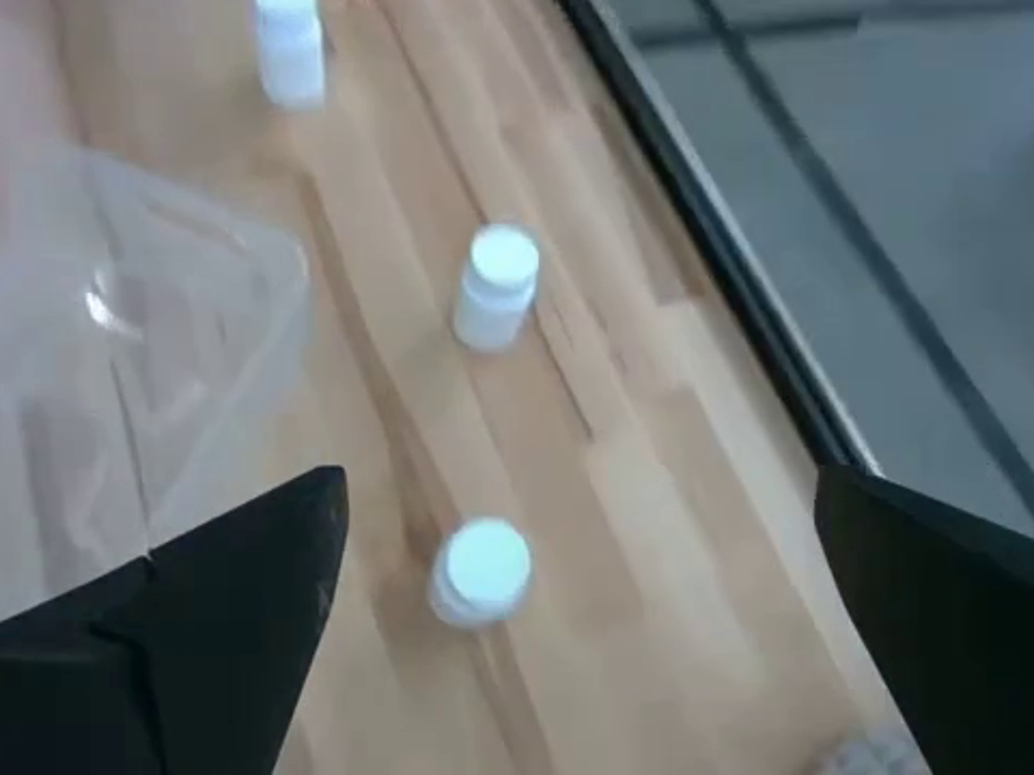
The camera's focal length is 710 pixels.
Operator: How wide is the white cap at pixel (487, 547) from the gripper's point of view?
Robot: 0.037 m
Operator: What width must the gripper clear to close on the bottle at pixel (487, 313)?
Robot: 0.038 m
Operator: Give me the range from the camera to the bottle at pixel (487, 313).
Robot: 0.377 m
